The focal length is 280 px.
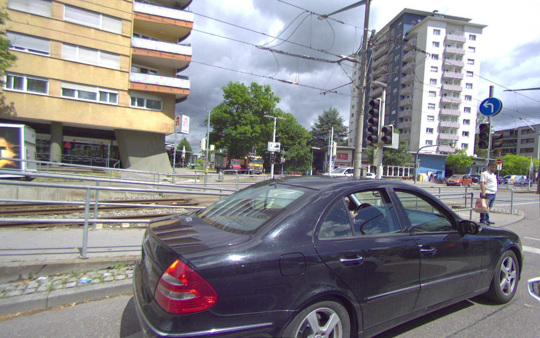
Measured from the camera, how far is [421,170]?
6135cm

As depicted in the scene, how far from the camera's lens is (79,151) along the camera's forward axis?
82.0 ft

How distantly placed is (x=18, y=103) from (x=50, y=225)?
755 inches

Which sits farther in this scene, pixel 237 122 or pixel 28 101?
pixel 237 122

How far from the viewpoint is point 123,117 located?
22887 mm

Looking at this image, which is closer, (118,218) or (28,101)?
(118,218)

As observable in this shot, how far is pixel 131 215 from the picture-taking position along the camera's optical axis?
785cm

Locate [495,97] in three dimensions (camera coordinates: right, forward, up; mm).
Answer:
(7314, 9077, 2300)

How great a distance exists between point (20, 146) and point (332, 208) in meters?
16.0

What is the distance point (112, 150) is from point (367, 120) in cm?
2542

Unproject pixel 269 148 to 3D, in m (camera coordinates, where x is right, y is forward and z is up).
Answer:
(-0.18, 15.50, 1.19)

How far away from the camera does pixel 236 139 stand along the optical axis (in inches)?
1229

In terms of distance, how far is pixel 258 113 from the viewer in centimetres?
3237

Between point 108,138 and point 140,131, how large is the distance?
3.84m

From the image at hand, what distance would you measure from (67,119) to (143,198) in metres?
15.3

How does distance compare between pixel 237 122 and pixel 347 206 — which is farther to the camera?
pixel 237 122

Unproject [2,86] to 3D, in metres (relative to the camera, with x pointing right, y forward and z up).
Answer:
(-19.02, 19.55, 5.75)

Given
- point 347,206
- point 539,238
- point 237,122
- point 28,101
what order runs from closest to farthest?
1. point 347,206
2. point 539,238
3. point 28,101
4. point 237,122

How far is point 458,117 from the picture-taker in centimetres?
6622

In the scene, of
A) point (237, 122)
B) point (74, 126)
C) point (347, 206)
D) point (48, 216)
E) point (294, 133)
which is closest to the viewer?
point (347, 206)

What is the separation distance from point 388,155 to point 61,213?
4884 cm

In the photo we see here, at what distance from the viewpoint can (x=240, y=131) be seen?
29214 mm

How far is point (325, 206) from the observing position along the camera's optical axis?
3426 mm
